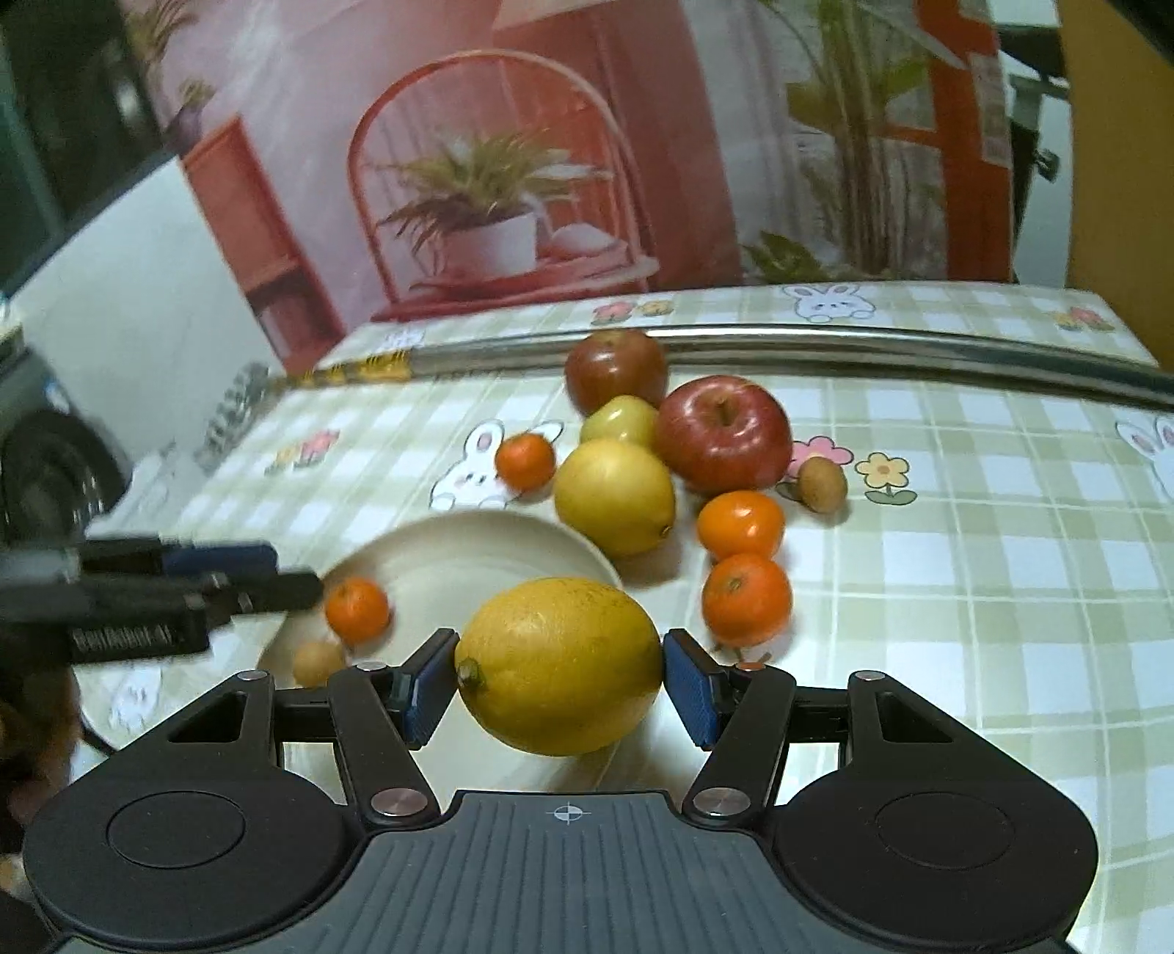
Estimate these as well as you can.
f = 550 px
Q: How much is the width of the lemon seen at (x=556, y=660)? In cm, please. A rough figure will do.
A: About 5 cm.
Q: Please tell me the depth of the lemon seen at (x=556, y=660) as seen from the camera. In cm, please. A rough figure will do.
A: About 13 cm.
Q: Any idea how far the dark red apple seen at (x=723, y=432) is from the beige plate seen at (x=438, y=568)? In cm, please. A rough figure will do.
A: About 17 cm.
